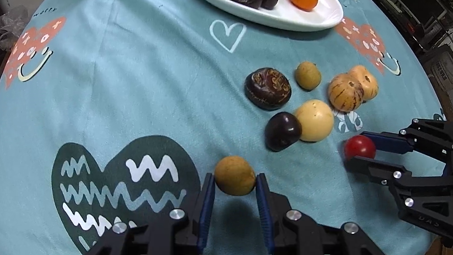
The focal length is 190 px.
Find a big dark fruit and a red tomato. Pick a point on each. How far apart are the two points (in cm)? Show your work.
Big dark fruit: pixel (284, 129), depth: about 14.2 cm
Red tomato: pixel (358, 146), depth: about 14.6 cm
Difference in the image plane: about 7.6 cm
Depth difference = 14.6 - 14.2 = 0.4 cm
Distance = sqrt(difference in the image plane^2 + depth difference^2) = sqrt(7.6^2 + 0.4^2) = 7.6 cm
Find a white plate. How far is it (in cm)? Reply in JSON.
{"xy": [327, 14], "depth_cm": 24.4}
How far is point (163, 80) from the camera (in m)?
0.17
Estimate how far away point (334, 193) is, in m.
0.15
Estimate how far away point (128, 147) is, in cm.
13.6
